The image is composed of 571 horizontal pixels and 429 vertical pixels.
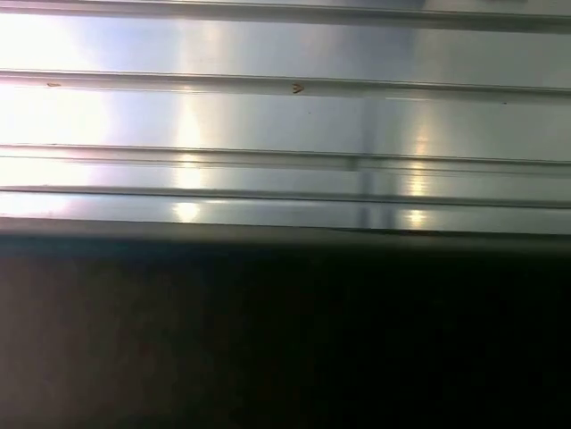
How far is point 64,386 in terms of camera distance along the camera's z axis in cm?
16.3

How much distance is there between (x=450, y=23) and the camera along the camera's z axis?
19.2 cm

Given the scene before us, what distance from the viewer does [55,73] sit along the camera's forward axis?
189mm

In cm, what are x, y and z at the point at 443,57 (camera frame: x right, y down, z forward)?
(8.7, -8.8, 19.1)

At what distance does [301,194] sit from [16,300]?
0.480ft

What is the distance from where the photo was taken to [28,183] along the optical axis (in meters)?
0.188

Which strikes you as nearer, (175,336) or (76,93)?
(175,336)

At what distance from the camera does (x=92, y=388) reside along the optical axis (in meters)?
0.164

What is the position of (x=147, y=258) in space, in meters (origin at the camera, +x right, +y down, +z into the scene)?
(-0.063, 0.019, 0.164)

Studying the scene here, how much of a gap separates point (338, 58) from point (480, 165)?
97mm

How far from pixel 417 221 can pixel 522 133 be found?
7.5cm

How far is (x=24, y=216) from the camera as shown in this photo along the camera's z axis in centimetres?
18.6

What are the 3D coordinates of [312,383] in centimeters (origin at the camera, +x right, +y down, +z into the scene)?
(1.4, 7.9, 16.8)

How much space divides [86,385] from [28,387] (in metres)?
0.027

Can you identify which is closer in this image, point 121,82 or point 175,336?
point 175,336

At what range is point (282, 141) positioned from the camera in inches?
7.50

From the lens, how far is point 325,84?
19.2 centimetres

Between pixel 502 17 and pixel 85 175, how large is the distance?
243 mm

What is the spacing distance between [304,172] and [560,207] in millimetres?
141

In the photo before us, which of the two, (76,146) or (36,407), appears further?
(76,146)

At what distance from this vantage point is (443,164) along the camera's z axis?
19.2cm
